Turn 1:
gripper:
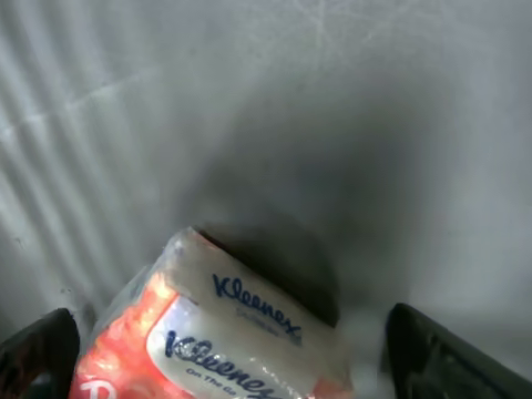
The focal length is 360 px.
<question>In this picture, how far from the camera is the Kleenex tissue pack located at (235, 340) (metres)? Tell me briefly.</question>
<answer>Roughly 0.072 m from the viewpoint.</answer>
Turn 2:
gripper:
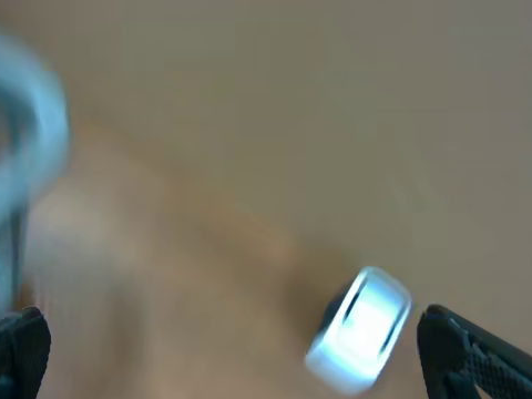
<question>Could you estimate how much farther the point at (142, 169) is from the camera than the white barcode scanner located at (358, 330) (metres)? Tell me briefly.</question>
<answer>Looks like 0.104 m.</answer>
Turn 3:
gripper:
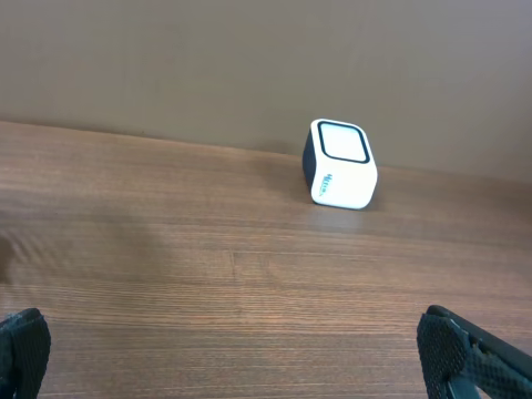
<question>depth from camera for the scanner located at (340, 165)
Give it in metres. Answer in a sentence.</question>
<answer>I'd say 0.495 m.</answer>
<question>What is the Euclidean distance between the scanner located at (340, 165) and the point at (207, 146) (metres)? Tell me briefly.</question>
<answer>Roughly 0.230 m in a straight line.</answer>
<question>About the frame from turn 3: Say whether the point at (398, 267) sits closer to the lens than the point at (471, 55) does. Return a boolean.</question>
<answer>True</answer>
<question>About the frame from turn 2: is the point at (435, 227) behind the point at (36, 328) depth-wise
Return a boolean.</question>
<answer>True</answer>
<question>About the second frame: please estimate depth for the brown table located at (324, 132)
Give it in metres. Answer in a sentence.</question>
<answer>Its depth is about 0.472 m.</answer>
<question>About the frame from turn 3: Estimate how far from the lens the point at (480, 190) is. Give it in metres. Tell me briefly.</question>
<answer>About 0.697 m from the camera.</answer>
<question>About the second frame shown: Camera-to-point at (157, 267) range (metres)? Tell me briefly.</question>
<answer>About 0.514 m from the camera.</answer>
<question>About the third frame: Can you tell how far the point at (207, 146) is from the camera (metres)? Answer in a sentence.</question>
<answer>I'd say 0.602 m.</answer>
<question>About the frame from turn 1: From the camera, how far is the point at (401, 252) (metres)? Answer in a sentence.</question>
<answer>Its depth is about 0.090 m.</answer>
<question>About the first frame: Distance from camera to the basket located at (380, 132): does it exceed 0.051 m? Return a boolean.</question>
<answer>True</answer>
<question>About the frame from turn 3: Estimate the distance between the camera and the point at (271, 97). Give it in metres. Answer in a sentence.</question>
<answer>It's about 0.595 m away.</answer>
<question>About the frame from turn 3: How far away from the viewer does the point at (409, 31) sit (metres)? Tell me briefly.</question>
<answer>Approximately 0.572 m.</answer>
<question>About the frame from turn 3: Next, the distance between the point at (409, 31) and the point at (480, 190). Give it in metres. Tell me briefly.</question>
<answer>About 0.323 m.</answer>
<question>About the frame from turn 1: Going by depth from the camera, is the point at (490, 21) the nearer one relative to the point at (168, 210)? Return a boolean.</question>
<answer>True</answer>
